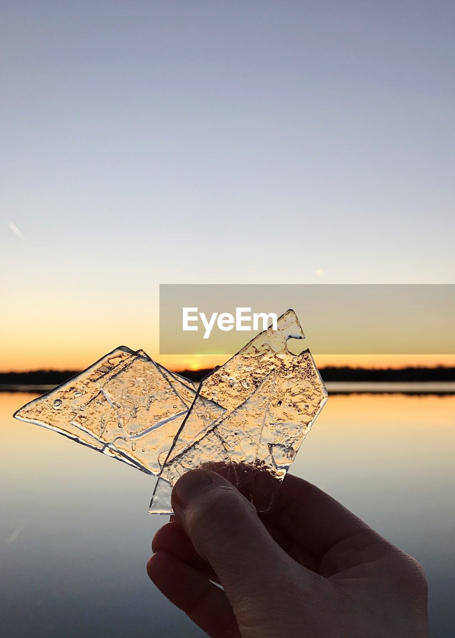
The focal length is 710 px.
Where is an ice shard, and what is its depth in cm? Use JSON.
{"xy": [193, 419], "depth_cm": 22.9}
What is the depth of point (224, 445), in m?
0.225
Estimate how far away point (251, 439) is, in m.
0.227
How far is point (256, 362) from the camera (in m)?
0.238
